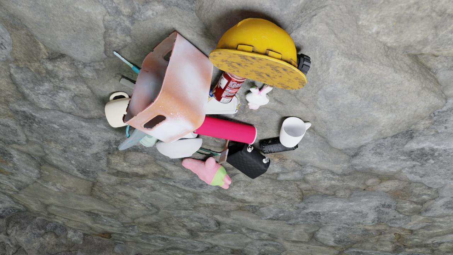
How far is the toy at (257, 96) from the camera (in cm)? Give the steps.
Edges: (245, 97), (269, 97)
Actual size ≈ 7.5 cm
Size in the image = 269 - 245 = 24 px
Focal length ≈ 320 px
Depth = focal length × actual size / size in the image = 320 × 7.5 / 24 = 100.0 cm
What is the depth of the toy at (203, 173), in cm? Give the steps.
Edges: (186, 158), (227, 188)
Actual size ≈ 22.7 cm
Size in the image = √((227 - 186)² + (188 - 158)²) = 51 px
Depth = focal length × actual size / size in the image = 320 × 22.7 / 51 = 142.4 cm
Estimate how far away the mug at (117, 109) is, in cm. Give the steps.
Edges: (119, 91), (113, 127)
Actual size ≈ 12.8 cm
Size in the image = √((119 - 113)² + (127 - 91)²) = 36 px
Depth = focal length × actual size / size in the image = 320 × 12.8 / 36 = 113.8 cm
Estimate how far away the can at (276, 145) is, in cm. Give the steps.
Edges: (260, 150), (298, 144)
Actual size ≈ 14.3 cm
Size in the image = √((298 - 260)² + (150 - 144)²) = 38 px
Depth = focal length × actual size / size in the image = 320 × 14.3 / 38 = 120.4 cm
